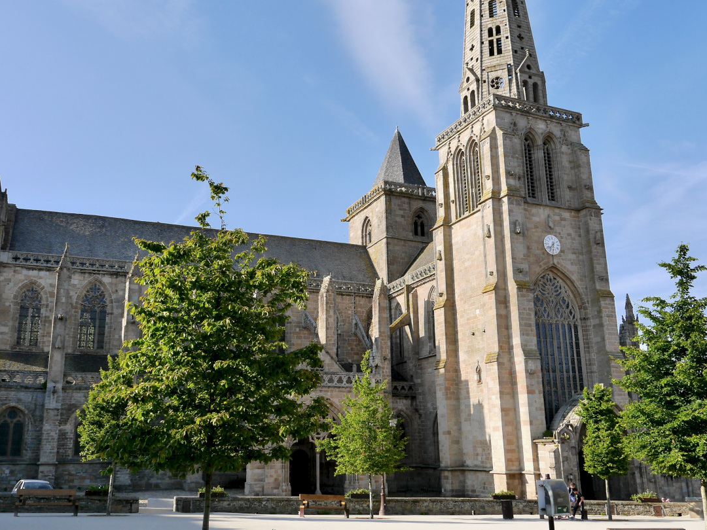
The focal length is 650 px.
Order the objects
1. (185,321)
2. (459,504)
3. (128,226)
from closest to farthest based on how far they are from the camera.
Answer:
(185,321), (459,504), (128,226)

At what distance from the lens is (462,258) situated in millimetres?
36316

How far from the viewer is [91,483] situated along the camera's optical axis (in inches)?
1206

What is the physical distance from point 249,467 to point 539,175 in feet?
72.7

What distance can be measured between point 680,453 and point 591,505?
8546 millimetres

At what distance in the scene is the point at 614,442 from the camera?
26487 millimetres

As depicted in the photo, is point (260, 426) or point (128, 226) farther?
point (128, 226)

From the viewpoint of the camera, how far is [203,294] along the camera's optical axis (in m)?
13.8

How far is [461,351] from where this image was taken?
35.2 metres

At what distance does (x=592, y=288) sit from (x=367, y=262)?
17837 millimetres

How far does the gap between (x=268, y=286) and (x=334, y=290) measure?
25177mm

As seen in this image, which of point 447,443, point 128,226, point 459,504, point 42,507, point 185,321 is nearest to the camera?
point 185,321

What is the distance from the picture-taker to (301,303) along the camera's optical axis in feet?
50.6

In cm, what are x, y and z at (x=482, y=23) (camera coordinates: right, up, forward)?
(803, 1504, 4094)

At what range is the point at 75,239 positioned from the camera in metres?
39.3

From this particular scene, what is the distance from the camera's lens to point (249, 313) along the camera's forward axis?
1405 cm

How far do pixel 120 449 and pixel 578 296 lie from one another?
92.7 feet

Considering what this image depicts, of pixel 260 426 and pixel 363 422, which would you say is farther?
pixel 363 422

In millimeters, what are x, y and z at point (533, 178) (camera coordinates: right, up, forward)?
(10161, 4891, 37219)

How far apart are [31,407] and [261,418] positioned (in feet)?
73.6

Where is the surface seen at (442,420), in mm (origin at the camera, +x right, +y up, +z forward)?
(4665, -8190, 34619)

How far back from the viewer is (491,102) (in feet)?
120

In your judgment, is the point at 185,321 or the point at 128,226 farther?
the point at 128,226
